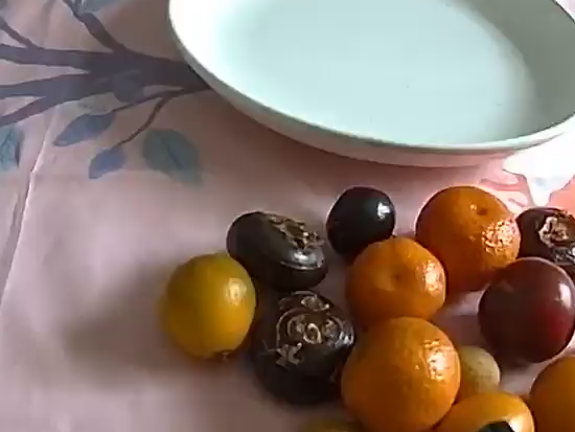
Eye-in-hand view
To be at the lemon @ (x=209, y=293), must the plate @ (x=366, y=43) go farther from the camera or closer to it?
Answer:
Closer.
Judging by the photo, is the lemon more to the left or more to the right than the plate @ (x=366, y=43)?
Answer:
Left.
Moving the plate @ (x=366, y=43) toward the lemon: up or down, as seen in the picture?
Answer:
Down.
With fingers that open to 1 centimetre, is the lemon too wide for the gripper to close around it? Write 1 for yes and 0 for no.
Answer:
1
